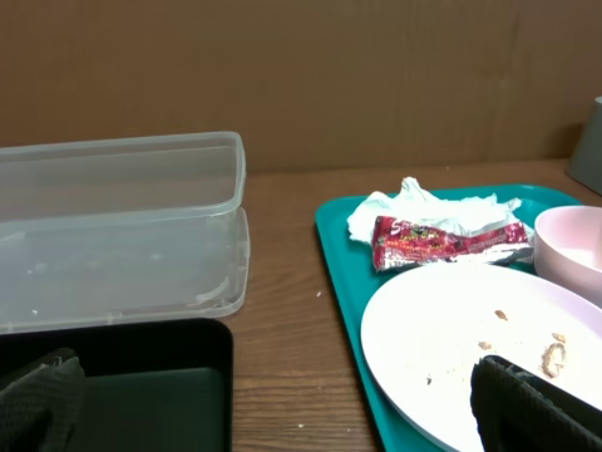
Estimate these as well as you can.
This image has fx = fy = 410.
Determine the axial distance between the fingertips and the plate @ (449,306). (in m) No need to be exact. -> 0.20 meters along the approach axis.
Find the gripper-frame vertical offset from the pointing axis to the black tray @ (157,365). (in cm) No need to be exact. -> You'd move 15 centimeters down.
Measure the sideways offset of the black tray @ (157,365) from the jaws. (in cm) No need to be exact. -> Probably 9 centimeters left.
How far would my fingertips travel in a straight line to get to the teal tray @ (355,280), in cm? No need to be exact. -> Approximately 29 centimeters.
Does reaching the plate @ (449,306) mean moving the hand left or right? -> Going by the photo, right.
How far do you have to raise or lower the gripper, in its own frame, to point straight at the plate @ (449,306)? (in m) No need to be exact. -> Shift 0.13 meters down.
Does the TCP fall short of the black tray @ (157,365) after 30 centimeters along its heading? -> nope
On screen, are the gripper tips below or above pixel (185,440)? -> In the picture, the gripper tips are above pixel (185,440).
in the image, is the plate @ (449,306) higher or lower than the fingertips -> The plate @ (449,306) is higher in the image.
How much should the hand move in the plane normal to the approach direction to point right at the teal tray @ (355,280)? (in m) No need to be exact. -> You'd move 0.07 meters right and 0.14 meters down.
